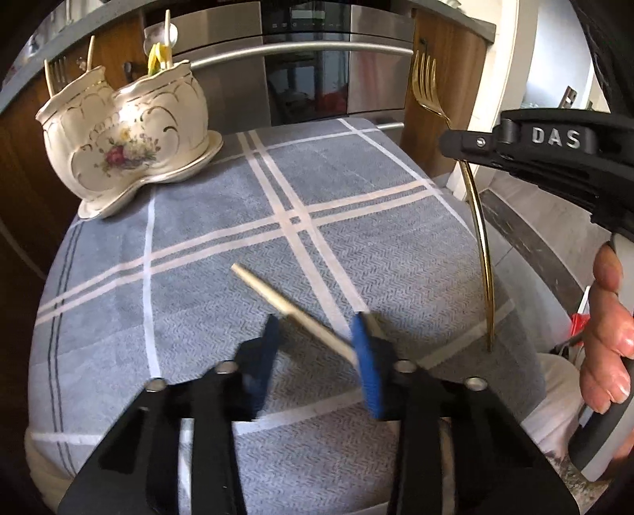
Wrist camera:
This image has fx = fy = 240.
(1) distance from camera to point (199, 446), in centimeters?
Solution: Roughly 4.3 cm.
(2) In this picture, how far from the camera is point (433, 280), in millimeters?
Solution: Roughly 142 mm.
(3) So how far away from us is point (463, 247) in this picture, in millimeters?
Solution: Roughly 156 mm.
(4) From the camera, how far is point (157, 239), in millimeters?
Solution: Roughly 165 mm.
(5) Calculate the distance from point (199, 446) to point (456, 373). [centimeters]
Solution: Roughly 12.3 cm.
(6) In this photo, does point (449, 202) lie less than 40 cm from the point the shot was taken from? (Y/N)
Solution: Y.
